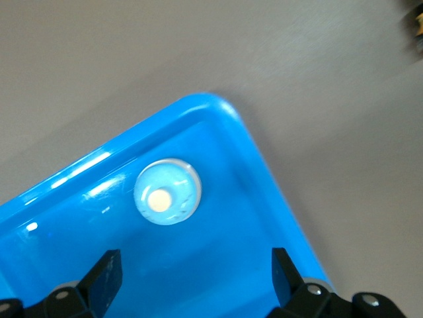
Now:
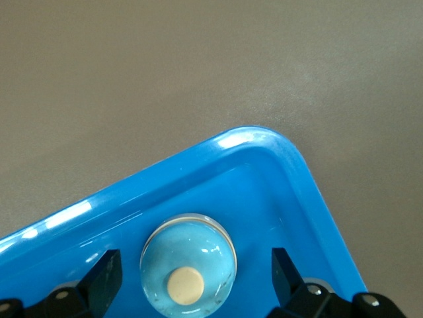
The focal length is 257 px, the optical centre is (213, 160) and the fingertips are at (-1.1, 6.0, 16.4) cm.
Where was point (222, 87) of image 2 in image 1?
[185, 62]
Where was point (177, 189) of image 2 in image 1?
[157, 141]
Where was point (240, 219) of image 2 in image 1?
[204, 162]
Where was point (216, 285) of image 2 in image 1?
[180, 201]
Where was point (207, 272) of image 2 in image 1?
[175, 193]
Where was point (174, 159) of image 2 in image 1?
[150, 119]
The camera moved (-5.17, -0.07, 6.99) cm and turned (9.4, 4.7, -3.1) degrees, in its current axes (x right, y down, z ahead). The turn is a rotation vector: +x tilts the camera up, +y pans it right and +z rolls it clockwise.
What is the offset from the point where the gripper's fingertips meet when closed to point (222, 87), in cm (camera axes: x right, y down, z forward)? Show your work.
In image 1: (185, 62)
Lens distortion: small
Corrected for the turn = (185, 62) rotated by (-9.4, -4.7, 3.1) degrees = (169, 105)
Parallax in x = 169 − 222 = -53 px
Pixels from centre = 169 − 213 = -44 px
Depth = (focal length × move right − pixels from centre × move ahead) ÷ parallax = (257 × (-5.17) − (-44) × 6.99) ÷ (-53) = (-1328.69 − (-307.56)) ÷ (-53) = -1021.13 ÷ (-53) = 19.3 cm
Right of the camera = (x − centre x) × depth ÷ focal length = (222 − 213) × 19.3 ÷ 257 = 0.7 cm
Down from the camera = (y − centre y) × depth ÷ focal length = (87 − 160) × 19.3 ÷ 257 = -5.5 cm
From the fingertips = (right, down, depth) − fingertips = (0.7, -5.5, 19.3) − (-1.1, 6.0, 16.4) = (1.8, -11.5, 2.9) cm
Between the fingers? no
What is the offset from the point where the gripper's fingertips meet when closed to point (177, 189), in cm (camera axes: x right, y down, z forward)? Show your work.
In image 1: (157, 141)
Lens distortion: small
Corrected for the turn = (157, 141) rotated by (-9.4, -4.7, 3.1) degrees = (134, 180)
Parallax in x = 134 − 177 = -43 px
Pixels from centre = 134 − 213 = -79 px
Depth = (focal length × move right − pixels from centre × move ahead) ÷ parallax = (257 × (-5.17) − (-79) × 6.99) ÷ (-43) = (-1328.69 − (-552.21)) ÷ (-43) = -776.48 ÷ (-43) = 18.1 cm
Right of the camera = (x − centre x) × depth ÷ focal length = (177 − 213) × 18.1 ÷ 257 = -2.5 cm
Down from the camera = (y − centre y) × depth ÷ focal length = (189 − 160) × 18.1 ÷ 257 = 2.0 cm
From the fingertips = (right, down, depth) − fingertips = (-2.5, 2.0, 18.1) − (-1.1, 6.0, 16.4) = (-1.4, -4.0, 1.7) cm
Between the fingers? no
